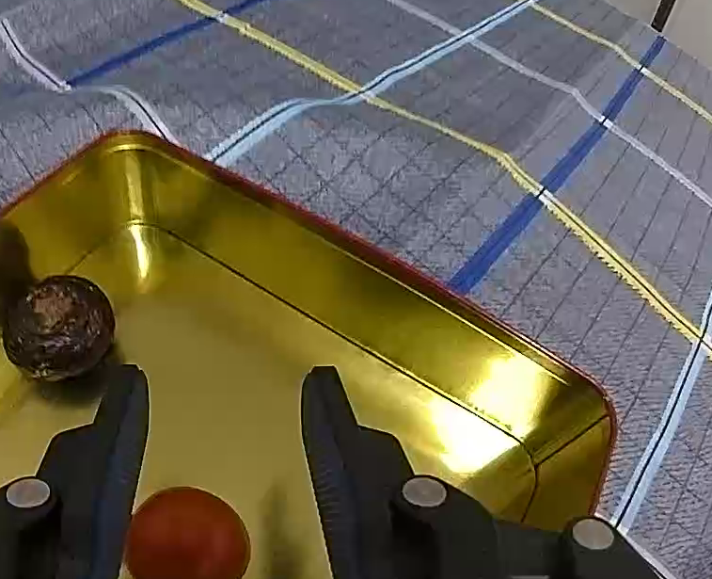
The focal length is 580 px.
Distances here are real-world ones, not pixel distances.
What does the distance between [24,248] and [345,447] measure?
0.12 meters

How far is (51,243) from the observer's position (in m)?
0.17

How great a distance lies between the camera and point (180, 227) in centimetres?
19.1

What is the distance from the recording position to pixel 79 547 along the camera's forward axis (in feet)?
0.22

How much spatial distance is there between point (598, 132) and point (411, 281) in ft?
0.70

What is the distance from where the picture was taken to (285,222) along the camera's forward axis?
0.545ft

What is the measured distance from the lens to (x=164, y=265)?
0.20 metres

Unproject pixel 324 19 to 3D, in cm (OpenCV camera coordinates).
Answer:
(-1.3, -16.1, 32.1)

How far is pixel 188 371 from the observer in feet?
0.58

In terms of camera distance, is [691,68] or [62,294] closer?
[62,294]

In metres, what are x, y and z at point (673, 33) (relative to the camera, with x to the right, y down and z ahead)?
(0.476, -0.337, 0.678)

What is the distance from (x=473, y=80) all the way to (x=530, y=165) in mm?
74

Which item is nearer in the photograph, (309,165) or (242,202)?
(242,202)

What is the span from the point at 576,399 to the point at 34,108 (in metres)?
0.23

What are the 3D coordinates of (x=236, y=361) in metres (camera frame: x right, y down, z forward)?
(-0.038, 0.024, 0.183)

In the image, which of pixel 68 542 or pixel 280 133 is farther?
pixel 280 133

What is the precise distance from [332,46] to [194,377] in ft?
0.69

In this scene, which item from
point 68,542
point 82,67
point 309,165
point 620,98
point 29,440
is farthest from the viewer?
point 620,98

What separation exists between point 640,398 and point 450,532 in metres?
0.17

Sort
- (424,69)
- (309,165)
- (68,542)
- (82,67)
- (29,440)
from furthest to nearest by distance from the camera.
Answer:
(424,69), (82,67), (309,165), (29,440), (68,542)

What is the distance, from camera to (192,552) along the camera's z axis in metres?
0.12

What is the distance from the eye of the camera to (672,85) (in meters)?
0.38

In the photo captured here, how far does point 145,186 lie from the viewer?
0.18 meters
